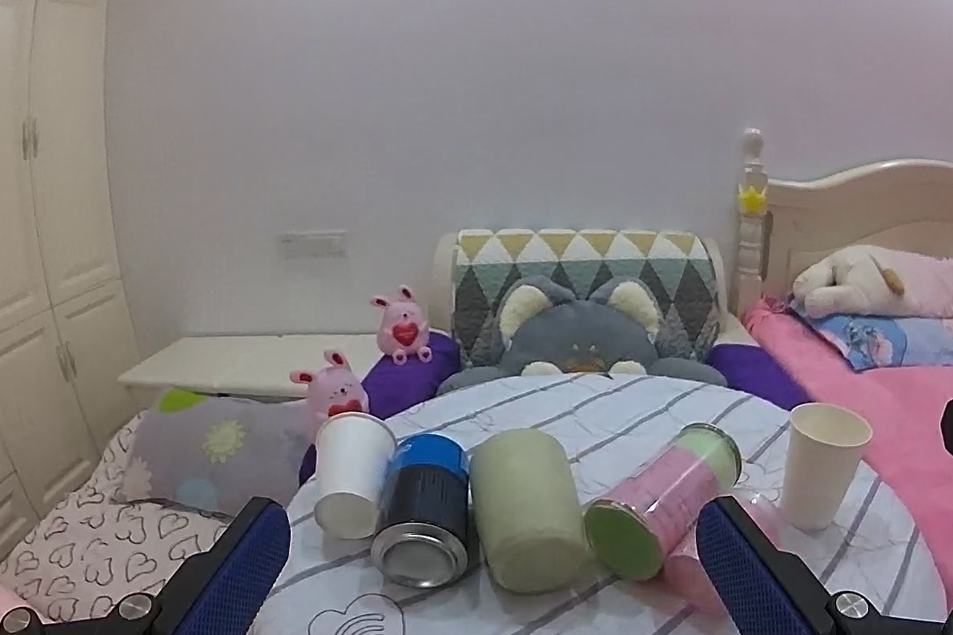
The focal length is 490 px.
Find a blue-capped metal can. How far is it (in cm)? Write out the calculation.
Pixel: (425, 509)
Opposite edges: (381, 502), (471, 521)
Size in the image = √((471 − 381)² + (521 − 502)²) = 92 px
Actual size ≈ 6.1 cm
Depth = focal length × actual size / size in the image = 490 × 6.1 / 92 = 32.5 cm
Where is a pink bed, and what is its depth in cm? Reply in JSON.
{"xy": [901, 432], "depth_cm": 64.8}
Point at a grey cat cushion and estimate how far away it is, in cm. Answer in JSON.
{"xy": [581, 335], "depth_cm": 103.5}
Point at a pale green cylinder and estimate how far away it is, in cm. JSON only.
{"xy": [531, 509], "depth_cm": 29.7}
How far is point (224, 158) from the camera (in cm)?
132.4
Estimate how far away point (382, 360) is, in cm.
104.8
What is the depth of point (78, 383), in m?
1.356
